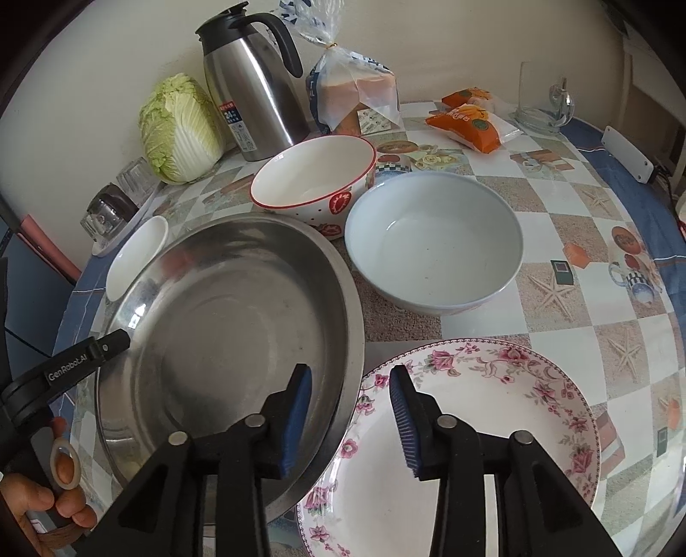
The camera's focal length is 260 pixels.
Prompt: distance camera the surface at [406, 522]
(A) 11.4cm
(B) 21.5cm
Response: (A)

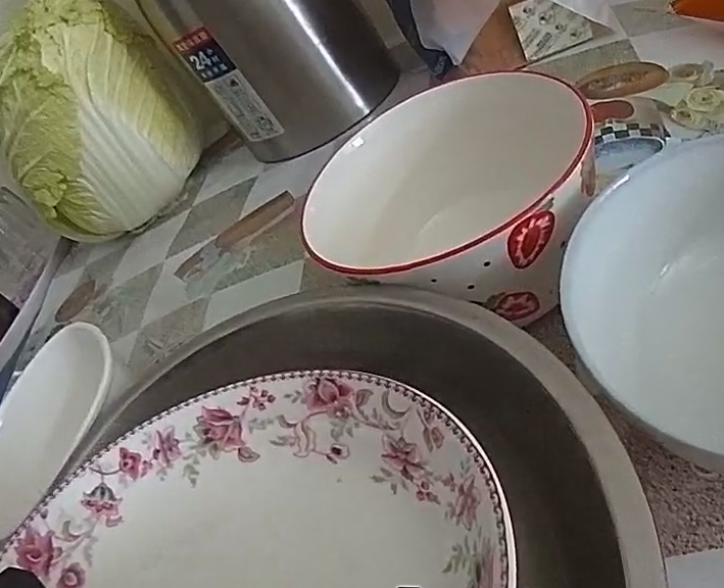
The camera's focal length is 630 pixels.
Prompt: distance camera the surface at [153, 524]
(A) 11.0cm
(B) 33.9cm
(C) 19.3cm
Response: (C)

